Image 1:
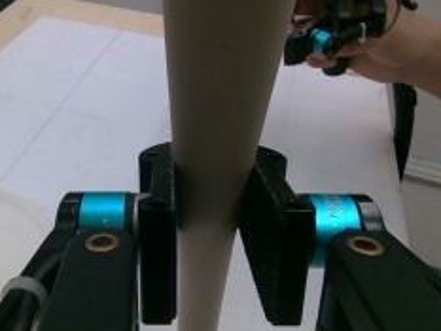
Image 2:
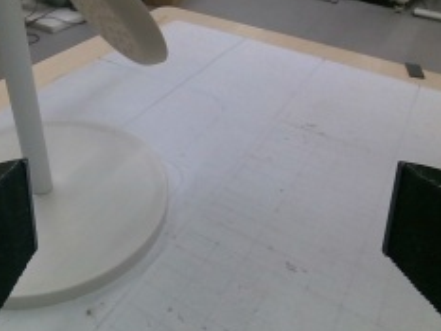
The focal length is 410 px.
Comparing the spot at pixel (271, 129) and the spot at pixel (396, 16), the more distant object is the spot at pixel (396, 16).
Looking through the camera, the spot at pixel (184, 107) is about 47.0 cm away.
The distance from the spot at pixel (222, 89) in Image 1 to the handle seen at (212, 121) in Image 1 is 0.8 cm.
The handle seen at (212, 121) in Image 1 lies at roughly 7.8 cm from the camera.
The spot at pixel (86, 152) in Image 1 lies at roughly 40.9 cm from the camera.
